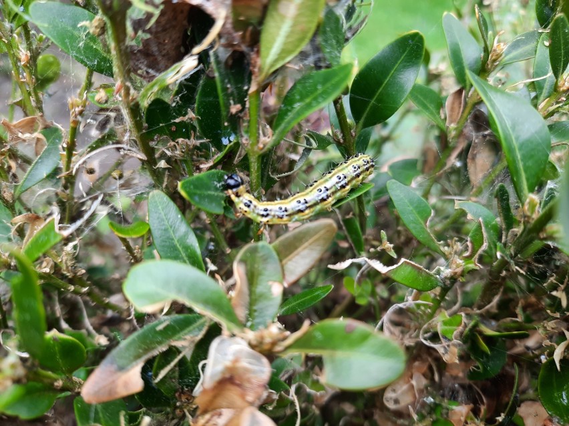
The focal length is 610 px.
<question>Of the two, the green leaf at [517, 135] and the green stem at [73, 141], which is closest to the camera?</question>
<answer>green leaf</answer>
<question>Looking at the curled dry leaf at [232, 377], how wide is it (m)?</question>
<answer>0.014</answer>
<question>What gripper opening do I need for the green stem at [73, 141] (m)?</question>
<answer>0.002</answer>
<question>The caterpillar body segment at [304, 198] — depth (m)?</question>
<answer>0.157</answer>
